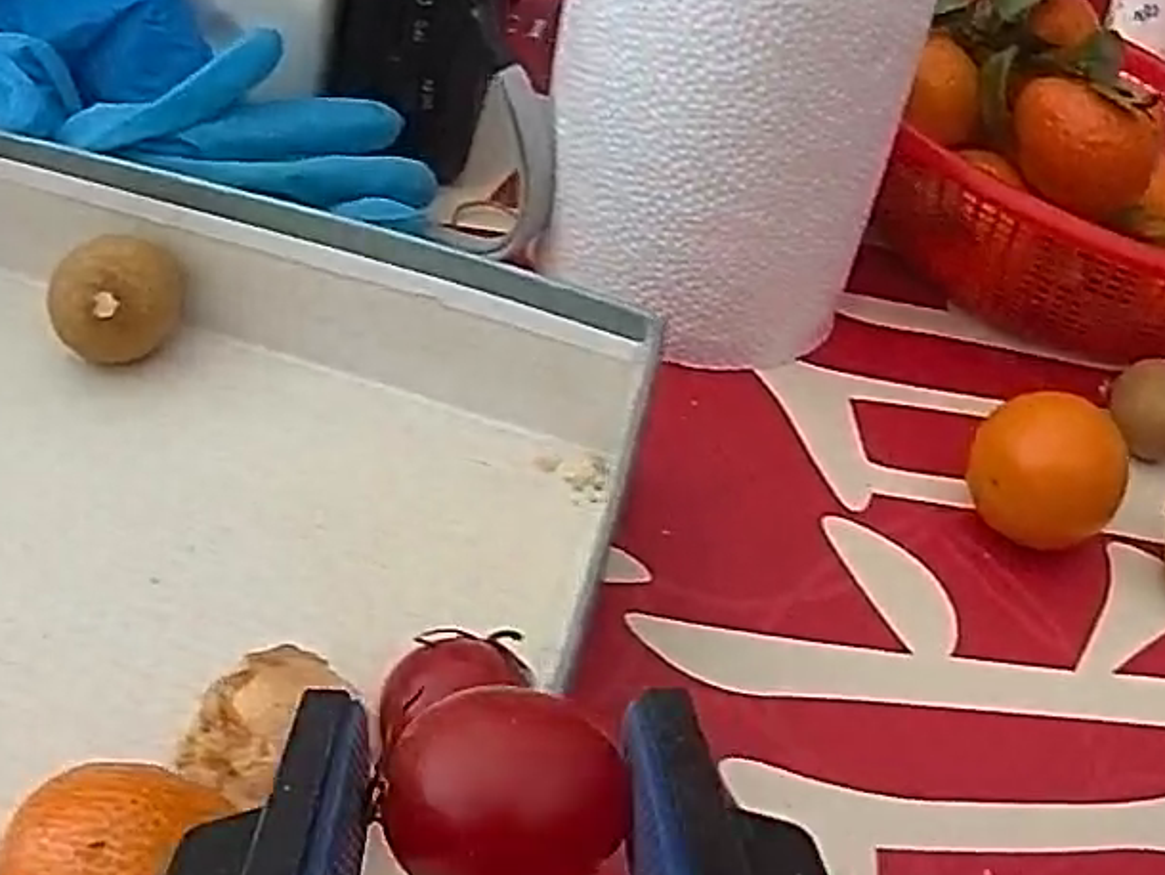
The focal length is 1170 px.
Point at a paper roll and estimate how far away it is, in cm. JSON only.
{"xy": [745, 20], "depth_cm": 20.7}
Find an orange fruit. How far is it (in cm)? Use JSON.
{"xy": [88, 847], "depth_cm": 12.3}
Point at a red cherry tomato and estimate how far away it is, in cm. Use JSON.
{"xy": [501, 786], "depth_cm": 10.7}
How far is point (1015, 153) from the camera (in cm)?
27.4
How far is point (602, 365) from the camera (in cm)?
22.1
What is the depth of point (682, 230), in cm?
24.1
